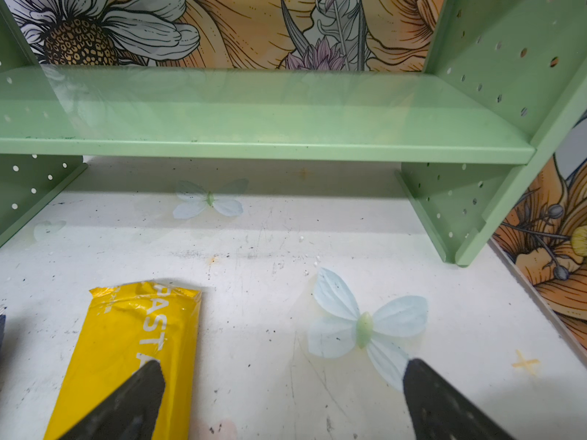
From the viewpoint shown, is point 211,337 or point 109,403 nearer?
point 109,403

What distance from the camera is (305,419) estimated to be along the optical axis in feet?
0.526

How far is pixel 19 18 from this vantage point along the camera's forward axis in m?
0.317

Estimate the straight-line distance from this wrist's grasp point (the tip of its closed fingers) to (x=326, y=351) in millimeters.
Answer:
115

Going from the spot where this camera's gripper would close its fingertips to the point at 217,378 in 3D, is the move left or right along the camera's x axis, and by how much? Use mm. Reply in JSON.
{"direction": "left", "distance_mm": 51}

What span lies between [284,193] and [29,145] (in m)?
0.246

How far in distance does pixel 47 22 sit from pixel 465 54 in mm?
503

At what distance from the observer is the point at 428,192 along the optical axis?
0.321m

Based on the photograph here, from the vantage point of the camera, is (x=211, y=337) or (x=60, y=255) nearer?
(x=211, y=337)

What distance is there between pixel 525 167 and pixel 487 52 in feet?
0.396

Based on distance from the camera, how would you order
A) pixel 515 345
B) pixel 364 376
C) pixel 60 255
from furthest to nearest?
pixel 60 255
pixel 515 345
pixel 364 376

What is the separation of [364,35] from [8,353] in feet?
1.612

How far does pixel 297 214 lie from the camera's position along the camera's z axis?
1.024 feet

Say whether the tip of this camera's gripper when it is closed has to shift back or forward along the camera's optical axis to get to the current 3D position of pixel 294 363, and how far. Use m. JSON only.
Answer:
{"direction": "forward", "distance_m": 0.094}

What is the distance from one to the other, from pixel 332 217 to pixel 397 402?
0.617 ft

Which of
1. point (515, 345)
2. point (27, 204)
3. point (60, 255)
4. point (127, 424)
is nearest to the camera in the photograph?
point (127, 424)

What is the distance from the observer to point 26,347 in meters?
0.181

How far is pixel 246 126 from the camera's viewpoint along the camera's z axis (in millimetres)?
191

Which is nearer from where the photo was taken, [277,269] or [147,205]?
[277,269]

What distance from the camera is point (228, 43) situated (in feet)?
1.147

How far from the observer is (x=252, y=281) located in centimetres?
23.7

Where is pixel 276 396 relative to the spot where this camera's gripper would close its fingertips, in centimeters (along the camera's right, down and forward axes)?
(-0.8, 6.1, 7.7)

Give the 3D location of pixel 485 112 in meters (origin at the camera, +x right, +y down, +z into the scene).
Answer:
(0.164, -0.086, 0.224)

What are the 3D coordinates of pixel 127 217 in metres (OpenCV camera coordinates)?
(-0.205, -0.002, 0.296)

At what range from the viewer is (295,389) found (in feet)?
0.566

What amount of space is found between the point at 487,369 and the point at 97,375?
10.85 inches

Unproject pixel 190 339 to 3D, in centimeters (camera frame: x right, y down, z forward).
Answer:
(-7.8, 8.5, 18.0)
